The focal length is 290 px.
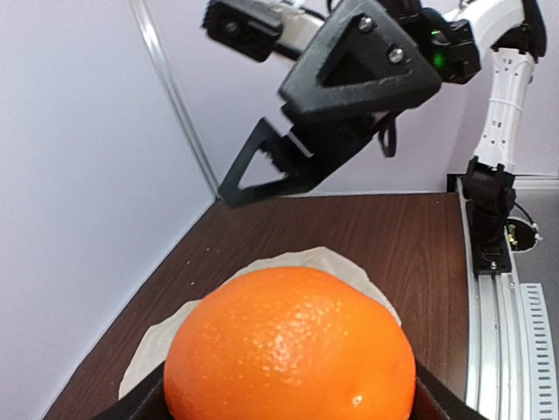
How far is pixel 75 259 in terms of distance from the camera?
0.540 m

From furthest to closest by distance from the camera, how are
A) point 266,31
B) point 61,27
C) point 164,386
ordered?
1. point 61,27
2. point 266,31
3. point 164,386

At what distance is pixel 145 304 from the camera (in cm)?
60.1

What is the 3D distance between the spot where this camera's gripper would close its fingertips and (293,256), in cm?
26.7

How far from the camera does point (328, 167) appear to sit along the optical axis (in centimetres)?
21.1

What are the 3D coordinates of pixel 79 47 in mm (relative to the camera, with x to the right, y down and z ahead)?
(-506, -418, 511)

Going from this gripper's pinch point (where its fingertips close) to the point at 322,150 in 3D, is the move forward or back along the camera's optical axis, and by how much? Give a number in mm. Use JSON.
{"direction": "forward", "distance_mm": 117}

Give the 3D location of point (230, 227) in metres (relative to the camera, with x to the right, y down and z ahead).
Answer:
(-0.148, 0.023, 0.756)

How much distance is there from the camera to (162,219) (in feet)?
2.537

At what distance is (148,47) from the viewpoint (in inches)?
27.38

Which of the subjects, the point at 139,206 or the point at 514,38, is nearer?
the point at 514,38

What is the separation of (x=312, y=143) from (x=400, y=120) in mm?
497

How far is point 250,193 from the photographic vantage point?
183mm

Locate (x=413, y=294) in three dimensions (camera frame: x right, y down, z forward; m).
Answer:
(0.201, 0.119, 0.427)

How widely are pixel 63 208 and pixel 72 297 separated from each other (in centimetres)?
19.9

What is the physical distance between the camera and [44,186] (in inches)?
18.82

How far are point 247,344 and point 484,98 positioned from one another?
685mm

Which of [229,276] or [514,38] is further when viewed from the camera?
[229,276]

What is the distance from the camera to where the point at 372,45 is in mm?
114

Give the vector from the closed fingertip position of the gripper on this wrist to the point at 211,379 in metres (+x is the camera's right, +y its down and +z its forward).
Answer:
(-0.018, -0.017, -0.035)

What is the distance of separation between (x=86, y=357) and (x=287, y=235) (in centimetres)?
54.6

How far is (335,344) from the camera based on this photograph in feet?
0.198

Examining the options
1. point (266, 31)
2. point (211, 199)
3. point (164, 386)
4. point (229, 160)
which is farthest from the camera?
point (211, 199)

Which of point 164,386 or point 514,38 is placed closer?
point 164,386

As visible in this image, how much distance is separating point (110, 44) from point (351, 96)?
806mm

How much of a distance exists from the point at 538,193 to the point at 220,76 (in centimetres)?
83.2

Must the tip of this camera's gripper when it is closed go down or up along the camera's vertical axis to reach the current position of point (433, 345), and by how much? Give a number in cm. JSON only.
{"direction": "down", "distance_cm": 12.1}
